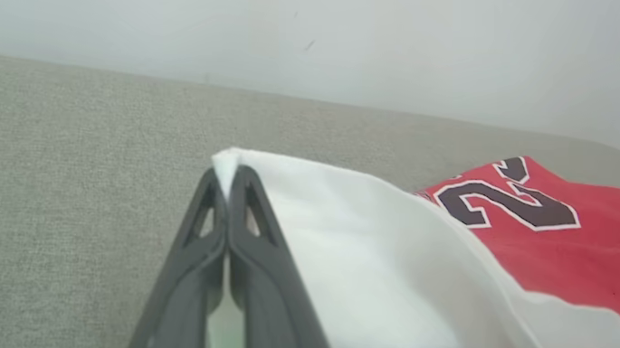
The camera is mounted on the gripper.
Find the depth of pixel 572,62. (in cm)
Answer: 75.1
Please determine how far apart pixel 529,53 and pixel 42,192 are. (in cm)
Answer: 70.7
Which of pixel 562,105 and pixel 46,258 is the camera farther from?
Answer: pixel 562,105
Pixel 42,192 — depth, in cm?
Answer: 21.8
